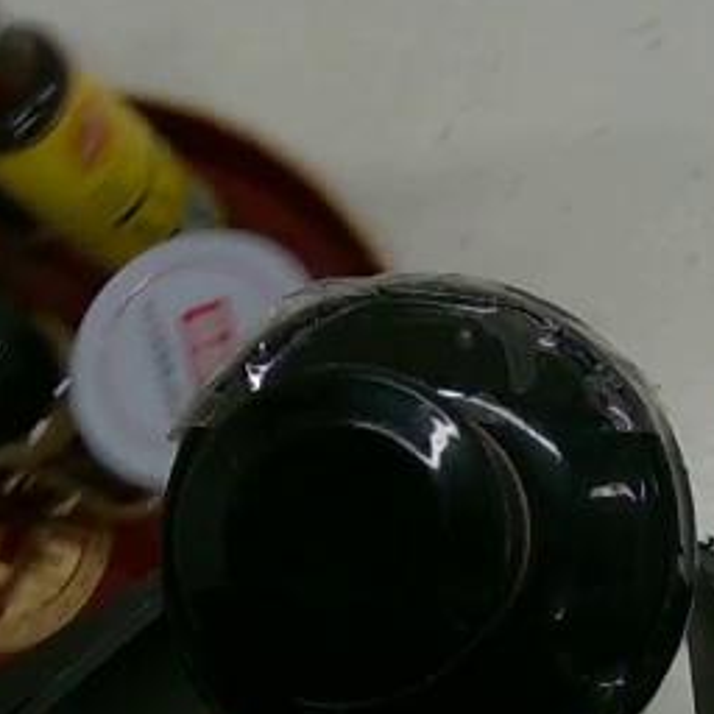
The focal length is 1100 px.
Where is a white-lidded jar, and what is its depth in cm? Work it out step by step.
Location: (168, 319)
Edge pixels: (89, 449), (242, 233)
Size in the image = sqrt((242 - 89)^2 + (449 - 233)^2) = 265 px
Real size ≈ 6.1 cm
Depth = focal length * real size / size in the image = 1100 * 6.1 / 265 = 25.3 cm
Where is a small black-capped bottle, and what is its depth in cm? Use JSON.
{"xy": [430, 567], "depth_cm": 9.7}
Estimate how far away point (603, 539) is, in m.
0.107
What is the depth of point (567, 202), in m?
0.353
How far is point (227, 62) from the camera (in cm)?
39.3
